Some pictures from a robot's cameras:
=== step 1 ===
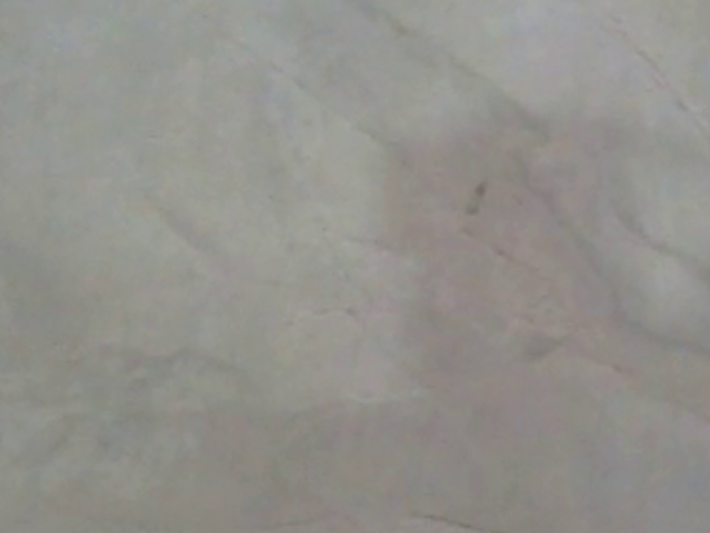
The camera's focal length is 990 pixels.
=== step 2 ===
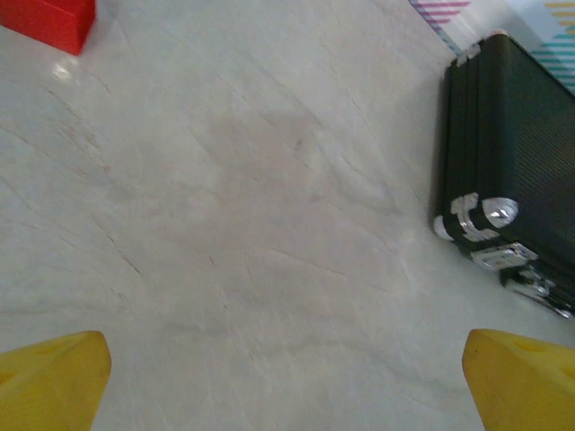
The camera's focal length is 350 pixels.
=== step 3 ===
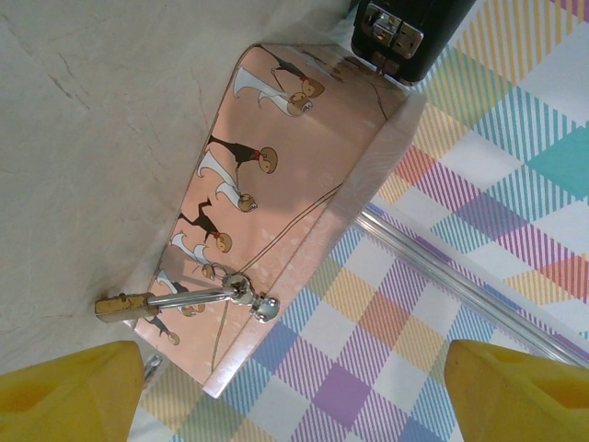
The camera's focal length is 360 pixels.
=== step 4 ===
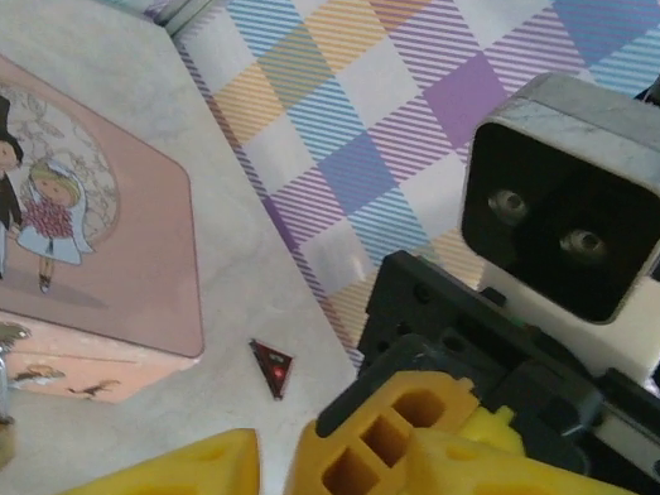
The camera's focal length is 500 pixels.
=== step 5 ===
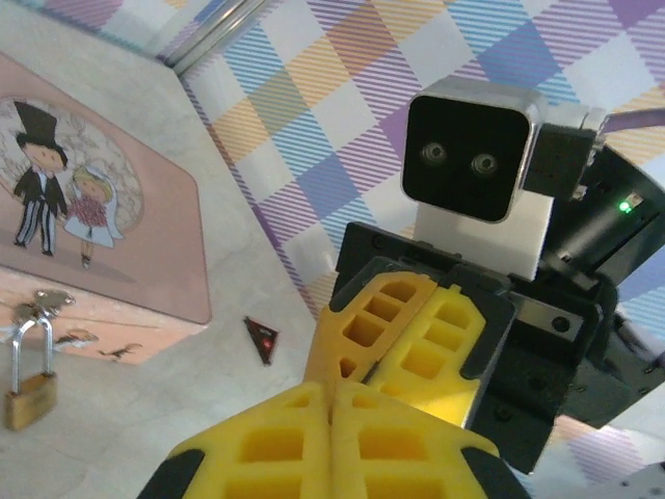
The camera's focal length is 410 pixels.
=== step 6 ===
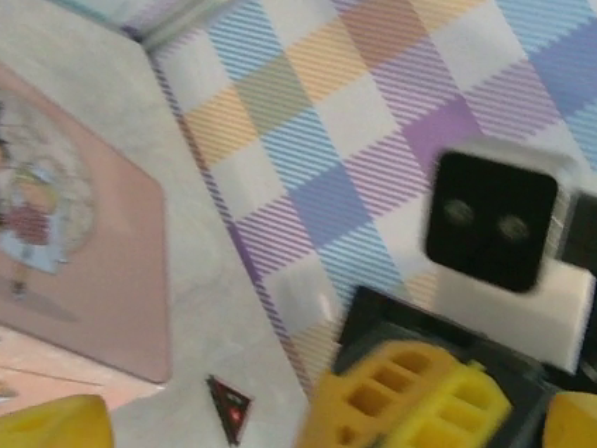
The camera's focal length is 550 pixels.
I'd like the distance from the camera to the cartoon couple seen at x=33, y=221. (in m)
0.309 metres
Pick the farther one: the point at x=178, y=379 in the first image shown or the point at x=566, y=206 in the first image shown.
The point at x=566, y=206 in the first image shown
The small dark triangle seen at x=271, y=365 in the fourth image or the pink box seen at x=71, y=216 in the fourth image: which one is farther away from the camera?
The small dark triangle
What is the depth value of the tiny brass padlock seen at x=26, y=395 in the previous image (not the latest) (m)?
0.254 metres
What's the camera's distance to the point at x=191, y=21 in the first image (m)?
0.250 metres
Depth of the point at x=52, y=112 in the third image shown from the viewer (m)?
0.094 metres
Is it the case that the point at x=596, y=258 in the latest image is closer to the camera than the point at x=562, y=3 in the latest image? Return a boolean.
True
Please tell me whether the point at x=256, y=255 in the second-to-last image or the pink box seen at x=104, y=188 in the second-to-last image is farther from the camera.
The point at x=256, y=255 in the second-to-last image
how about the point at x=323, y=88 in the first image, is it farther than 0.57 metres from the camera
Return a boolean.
False
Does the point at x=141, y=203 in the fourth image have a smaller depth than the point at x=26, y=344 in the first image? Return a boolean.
False
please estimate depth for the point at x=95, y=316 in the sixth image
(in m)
0.316 metres
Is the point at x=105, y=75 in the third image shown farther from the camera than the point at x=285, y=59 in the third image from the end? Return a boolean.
False
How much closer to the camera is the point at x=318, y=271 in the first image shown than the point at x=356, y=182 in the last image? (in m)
0.503 metres
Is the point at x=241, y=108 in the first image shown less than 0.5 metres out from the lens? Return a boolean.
True
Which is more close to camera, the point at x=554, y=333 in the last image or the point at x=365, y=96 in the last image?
The point at x=554, y=333 in the last image
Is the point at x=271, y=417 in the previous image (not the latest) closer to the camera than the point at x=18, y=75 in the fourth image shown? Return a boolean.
True
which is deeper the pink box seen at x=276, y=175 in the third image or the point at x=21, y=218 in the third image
The pink box seen at x=276, y=175 in the third image
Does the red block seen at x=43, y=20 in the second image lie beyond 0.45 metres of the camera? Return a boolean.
False
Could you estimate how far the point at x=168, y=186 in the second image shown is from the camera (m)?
0.206 metres
